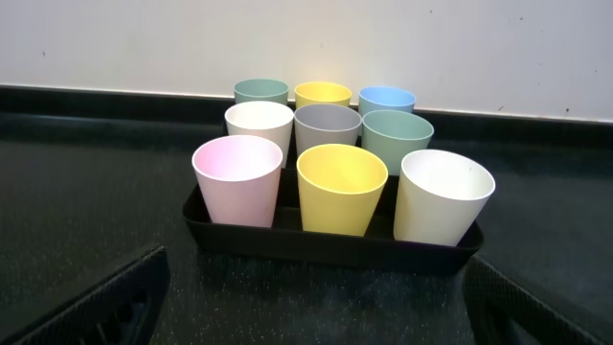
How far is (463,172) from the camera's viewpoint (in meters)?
0.279

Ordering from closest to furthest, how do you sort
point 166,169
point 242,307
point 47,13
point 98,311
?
point 98,311 → point 242,307 → point 166,169 → point 47,13

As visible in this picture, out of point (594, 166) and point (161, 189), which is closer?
point (161, 189)

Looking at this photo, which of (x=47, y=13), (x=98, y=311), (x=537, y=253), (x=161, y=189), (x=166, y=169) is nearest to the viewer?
(x=98, y=311)

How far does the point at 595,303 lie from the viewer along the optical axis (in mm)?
262

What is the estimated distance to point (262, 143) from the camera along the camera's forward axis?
0.950 feet

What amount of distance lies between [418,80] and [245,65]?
259 mm

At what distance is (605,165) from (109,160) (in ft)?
2.383

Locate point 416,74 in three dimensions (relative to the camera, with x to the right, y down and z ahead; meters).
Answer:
(0.172, -0.147, 0.458)

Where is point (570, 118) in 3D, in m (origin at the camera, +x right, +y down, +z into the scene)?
(0.420, -0.085, 0.478)

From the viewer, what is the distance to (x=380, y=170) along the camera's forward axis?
27.0cm

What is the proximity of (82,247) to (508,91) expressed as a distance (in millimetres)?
579

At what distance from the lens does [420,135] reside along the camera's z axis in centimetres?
35.4

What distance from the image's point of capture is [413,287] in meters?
0.268

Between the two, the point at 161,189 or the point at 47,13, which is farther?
the point at 47,13

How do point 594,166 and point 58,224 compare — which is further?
point 594,166

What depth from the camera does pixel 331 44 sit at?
44.5 cm

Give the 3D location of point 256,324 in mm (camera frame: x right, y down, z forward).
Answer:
(-33, 114, 234)

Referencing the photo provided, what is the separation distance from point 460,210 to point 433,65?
289mm

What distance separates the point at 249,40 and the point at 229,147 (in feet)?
0.745

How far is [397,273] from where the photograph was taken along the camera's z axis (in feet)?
0.923

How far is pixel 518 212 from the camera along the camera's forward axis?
1.193 feet

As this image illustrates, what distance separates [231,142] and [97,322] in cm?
23.1
